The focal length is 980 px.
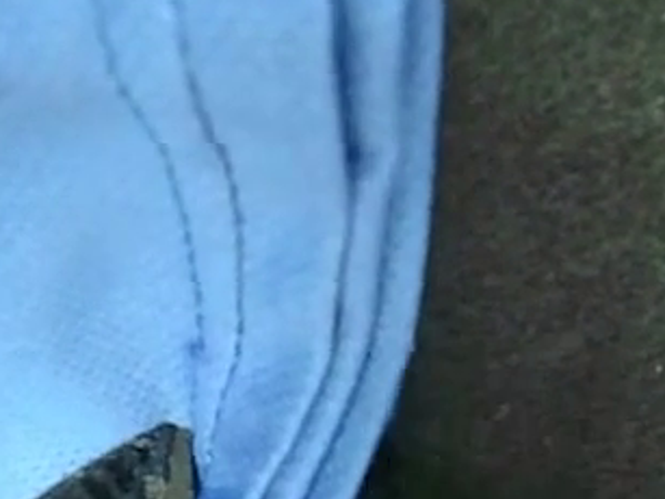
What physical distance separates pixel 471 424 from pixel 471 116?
0.037 metres

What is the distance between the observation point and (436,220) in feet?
0.350

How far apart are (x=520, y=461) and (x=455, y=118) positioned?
4.4 centimetres

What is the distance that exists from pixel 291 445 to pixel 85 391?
1.12 inches

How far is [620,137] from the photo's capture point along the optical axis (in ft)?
0.343

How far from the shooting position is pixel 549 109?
103 millimetres

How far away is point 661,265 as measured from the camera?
11.0 cm

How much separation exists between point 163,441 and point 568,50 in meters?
0.065

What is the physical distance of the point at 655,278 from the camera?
0.111 metres

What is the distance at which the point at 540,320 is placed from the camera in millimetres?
113

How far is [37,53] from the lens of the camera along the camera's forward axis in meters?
0.103

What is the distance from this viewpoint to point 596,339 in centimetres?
11.4

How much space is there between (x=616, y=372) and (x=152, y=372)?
0.054 metres

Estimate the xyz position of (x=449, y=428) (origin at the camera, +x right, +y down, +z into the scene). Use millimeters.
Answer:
(14, 21, 117)

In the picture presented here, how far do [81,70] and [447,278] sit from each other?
1.79 inches

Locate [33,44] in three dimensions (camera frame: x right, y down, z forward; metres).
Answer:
(-0.031, -0.022, 0.103)

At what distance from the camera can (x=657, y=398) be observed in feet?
0.383

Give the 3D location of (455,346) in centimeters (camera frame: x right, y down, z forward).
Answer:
(1.4, 1.1, 11.4)
